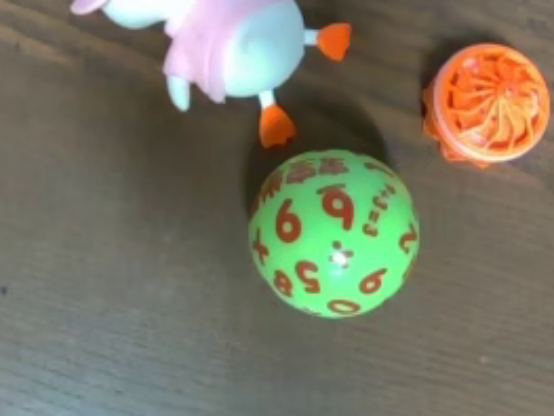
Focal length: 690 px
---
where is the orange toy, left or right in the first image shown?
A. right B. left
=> A.
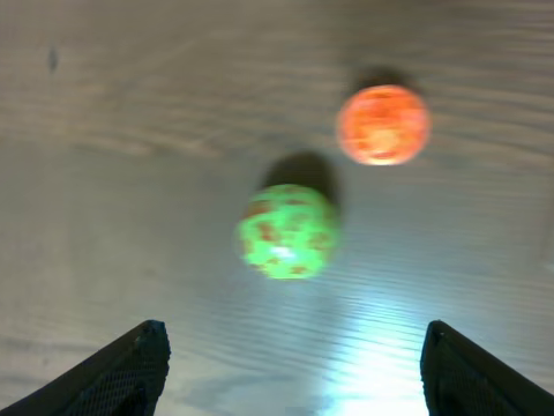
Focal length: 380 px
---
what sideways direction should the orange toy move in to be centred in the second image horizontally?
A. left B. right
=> A.
